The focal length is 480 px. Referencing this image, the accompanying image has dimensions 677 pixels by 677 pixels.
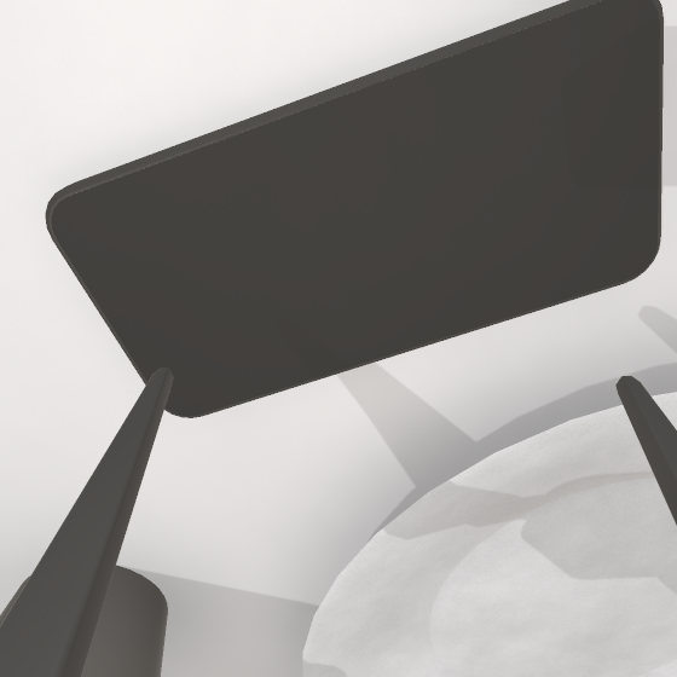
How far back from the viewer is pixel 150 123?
113mm

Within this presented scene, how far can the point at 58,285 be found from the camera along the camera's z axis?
0.13 m

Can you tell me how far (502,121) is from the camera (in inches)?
4.37

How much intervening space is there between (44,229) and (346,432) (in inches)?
4.15

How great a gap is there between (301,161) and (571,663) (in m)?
0.27

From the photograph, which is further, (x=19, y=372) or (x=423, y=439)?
(x=423, y=439)

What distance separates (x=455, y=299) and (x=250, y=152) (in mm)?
65

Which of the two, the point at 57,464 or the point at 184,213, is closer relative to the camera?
the point at 184,213

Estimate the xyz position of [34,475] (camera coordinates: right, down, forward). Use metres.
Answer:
(-0.102, 0.046, 0.161)

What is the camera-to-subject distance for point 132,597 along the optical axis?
7.04 inches

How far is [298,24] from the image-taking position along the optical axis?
0.11 metres

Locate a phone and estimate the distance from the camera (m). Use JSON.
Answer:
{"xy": [383, 209], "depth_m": 0.119}

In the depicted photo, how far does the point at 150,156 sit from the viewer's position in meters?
0.11

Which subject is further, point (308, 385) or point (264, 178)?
point (308, 385)

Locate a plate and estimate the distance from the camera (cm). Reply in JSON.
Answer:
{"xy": [518, 568], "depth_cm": 19.9}

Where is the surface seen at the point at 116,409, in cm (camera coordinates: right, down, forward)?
(-6.9, 2.2, 15.1)

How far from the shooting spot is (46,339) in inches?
5.42

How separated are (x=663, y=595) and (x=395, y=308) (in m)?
0.20

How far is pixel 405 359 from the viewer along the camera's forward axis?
150 millimetres
